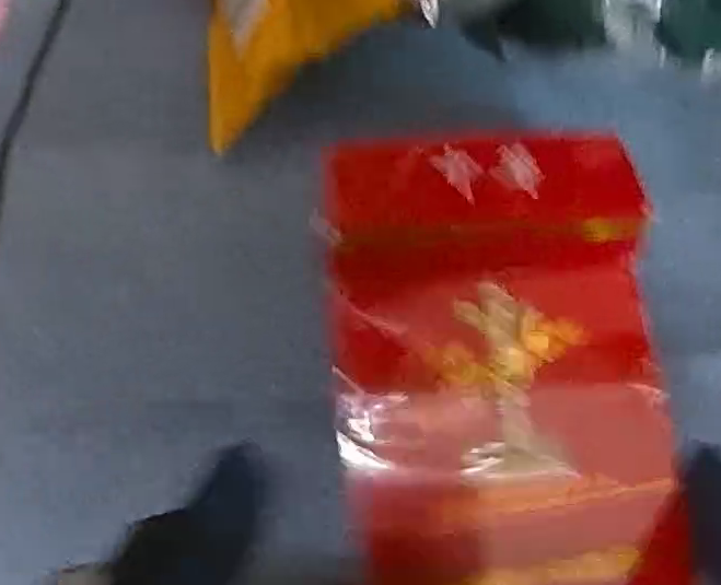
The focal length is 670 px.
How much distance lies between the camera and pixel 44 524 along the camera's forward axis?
118 millimetres

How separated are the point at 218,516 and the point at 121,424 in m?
0.045

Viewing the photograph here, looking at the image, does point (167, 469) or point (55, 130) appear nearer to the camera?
point (167, 469)

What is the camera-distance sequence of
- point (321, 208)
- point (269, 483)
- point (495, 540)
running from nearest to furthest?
point (495, 540) < point (269, 483) < point (321, 208)

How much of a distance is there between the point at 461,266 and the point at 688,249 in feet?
0.243

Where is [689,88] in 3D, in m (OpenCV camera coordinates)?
(0.091, -0.058, 0.165)

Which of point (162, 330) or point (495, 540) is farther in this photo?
point (162, 330)

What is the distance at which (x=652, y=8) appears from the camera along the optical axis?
0.117m

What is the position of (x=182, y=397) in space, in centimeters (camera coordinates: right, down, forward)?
(-3.6, 2.1, 12.9)

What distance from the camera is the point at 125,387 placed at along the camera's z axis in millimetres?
130

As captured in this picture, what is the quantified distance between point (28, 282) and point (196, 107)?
0.189 feet

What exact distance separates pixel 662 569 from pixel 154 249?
117mm

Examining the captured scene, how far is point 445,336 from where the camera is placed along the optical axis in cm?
10.0

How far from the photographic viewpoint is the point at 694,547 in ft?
0.296

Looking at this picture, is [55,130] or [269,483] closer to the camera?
[269,483]

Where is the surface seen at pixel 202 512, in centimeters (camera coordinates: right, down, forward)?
(-2.3, 3.1, 9.0)

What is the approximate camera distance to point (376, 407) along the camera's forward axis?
9.8 centimetres

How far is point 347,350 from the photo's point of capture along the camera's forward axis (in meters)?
0.100

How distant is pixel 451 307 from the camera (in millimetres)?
102

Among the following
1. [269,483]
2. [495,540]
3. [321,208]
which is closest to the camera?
[495,540]

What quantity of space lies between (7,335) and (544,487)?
0.114 meters

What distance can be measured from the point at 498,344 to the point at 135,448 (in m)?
0.074

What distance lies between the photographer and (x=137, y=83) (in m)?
0.160
